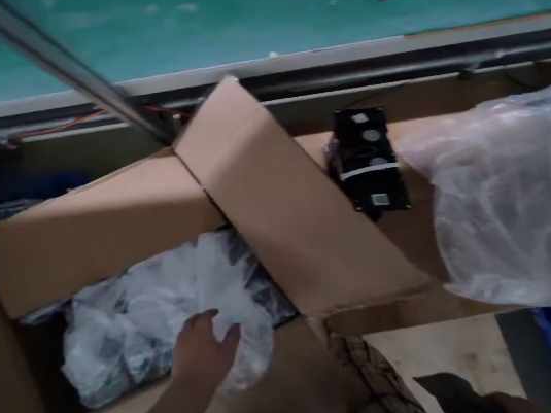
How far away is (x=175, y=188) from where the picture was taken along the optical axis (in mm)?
612

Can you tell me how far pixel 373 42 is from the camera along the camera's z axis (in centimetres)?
48.0

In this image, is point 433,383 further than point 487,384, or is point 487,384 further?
point 487,384

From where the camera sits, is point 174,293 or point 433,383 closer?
point 433,383

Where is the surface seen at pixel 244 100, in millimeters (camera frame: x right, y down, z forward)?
(-49, -220, 485)

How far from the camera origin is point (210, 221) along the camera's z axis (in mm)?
631

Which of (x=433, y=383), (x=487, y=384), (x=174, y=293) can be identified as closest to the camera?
(x=433, y=383)

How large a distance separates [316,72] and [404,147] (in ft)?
0.805

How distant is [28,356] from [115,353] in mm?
181

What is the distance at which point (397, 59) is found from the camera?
1.802 ft

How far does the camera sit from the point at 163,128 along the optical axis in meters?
0.725

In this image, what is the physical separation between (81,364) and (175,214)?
0.372m

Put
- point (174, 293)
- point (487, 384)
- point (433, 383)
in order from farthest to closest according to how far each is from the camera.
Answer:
point (487, 384), point (174, 293), point (433, 383)

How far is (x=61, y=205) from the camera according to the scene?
0.604 metres

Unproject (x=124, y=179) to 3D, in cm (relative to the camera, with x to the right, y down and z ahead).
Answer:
(-30.2, -7.1, 62.8)

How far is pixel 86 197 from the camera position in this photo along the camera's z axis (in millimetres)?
610

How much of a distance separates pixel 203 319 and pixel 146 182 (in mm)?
339

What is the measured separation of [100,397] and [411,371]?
81.8 centimetres

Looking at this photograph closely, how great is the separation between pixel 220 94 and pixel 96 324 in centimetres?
59.4

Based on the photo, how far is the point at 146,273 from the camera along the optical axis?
0.635 m

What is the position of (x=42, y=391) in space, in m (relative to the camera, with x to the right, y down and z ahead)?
(-0.423, 0.440, 0.624)

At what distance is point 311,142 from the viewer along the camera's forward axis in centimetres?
66.8
